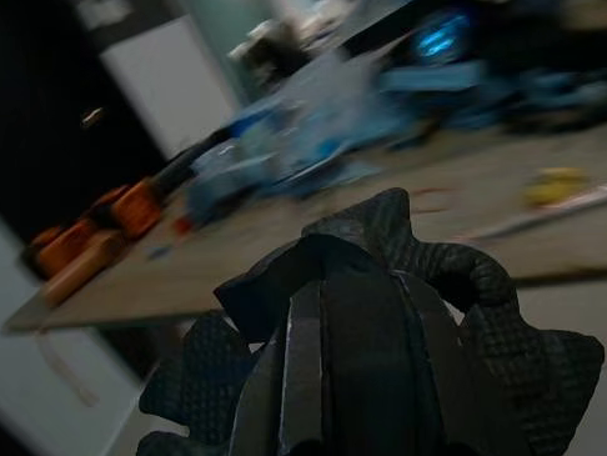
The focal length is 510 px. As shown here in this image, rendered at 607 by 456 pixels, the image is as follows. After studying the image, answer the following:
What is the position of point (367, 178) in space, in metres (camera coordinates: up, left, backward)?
(0.052, -0.067, -0.524)

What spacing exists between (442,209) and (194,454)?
31.3cm

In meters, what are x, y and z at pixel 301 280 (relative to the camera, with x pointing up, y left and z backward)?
(-0.013, 0.000, -0.130)

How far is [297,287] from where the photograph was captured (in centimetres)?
13.1

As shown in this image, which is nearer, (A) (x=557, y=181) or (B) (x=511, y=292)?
(B) (x=511, y=292)

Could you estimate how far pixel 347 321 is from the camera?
8.7cm

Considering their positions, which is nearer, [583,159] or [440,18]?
[583,159]

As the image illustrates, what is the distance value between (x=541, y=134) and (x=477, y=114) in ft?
0.33

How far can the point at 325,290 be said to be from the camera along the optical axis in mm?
96

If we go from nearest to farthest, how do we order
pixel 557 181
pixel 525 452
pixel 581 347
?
pixel 525 452 < pixel 581 347 < pixel 557 181

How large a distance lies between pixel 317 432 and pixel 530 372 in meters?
0.05

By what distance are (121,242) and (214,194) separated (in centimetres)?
21.1

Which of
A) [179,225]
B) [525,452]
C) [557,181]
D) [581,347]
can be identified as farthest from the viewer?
[179,225]

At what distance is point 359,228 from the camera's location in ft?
0.42

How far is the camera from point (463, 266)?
12.0 cm

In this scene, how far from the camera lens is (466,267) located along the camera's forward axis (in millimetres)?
119

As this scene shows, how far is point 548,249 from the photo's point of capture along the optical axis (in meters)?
0.29

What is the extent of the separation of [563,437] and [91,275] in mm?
775

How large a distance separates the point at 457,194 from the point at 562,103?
4.98 inches

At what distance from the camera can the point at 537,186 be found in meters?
0.34

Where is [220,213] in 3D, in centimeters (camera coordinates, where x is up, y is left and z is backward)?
(2.1, 11.4, -70.6)

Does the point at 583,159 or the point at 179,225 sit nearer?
the point at 583,159

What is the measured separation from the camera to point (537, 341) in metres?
0.10
